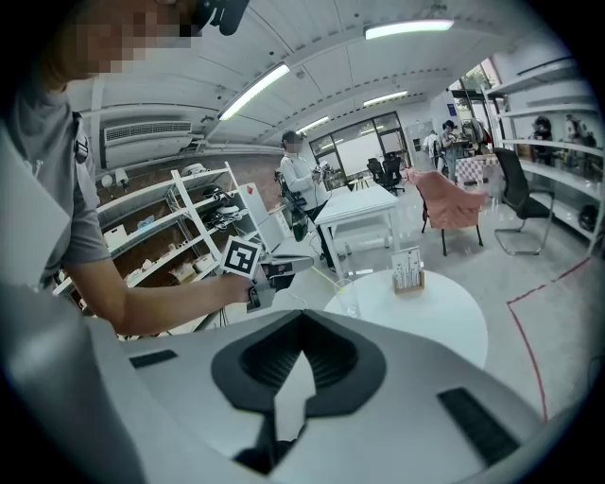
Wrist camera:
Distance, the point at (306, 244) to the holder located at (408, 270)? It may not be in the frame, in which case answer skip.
roughly 2.02 metres

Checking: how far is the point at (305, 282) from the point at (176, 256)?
roughly 1.74 metres

